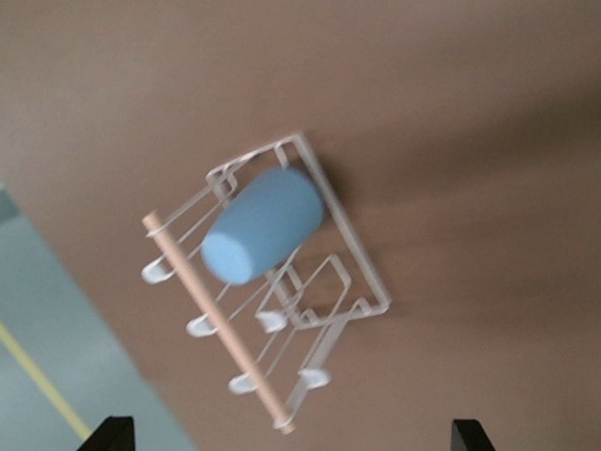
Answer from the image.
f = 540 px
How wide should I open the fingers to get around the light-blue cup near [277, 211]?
approx. 2.8 inches
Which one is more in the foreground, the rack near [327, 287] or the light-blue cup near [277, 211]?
the light-blue cup
